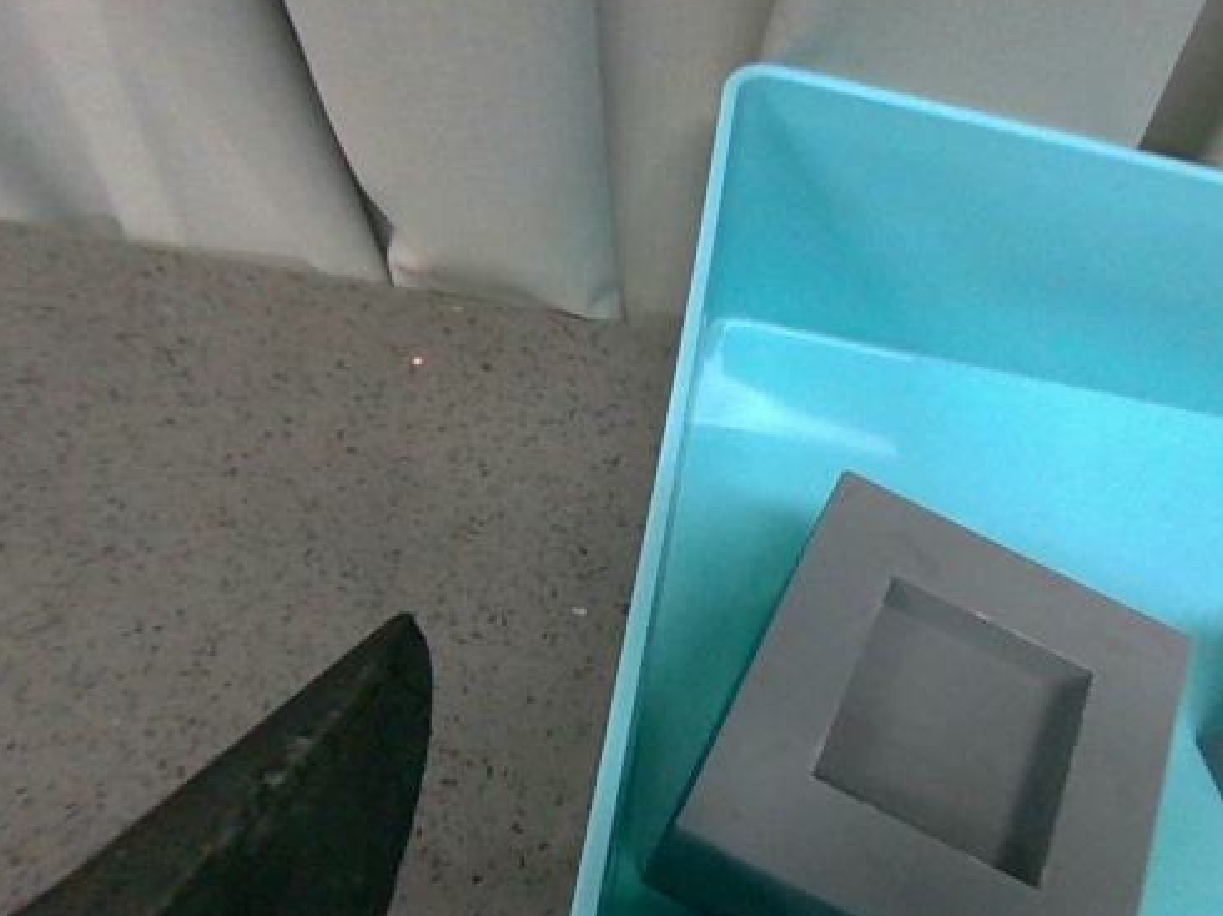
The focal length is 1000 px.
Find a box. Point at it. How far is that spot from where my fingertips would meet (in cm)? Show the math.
Where the fingertips would meet: pixel (845, 642), depth ≈ 10.2 cm
Box: pixel (922, 807), depth ≈ 20.1 cm
Ahead = object depth - fingertip depth = 20.1 - 10.2 = 9.9 cm
Right of the fingertips ≈ 2.6 cm
Down from the fingertips ≈ 5.1 cm
Straight-line distance = sqrt(ahead^2 + right^2 + down^2) = sqrt(9.9^2 + 2.6^2 + 5.1^2) = 11.4 cm
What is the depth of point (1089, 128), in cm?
28.2
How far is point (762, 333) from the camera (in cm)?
35.6
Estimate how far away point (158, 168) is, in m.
0.313
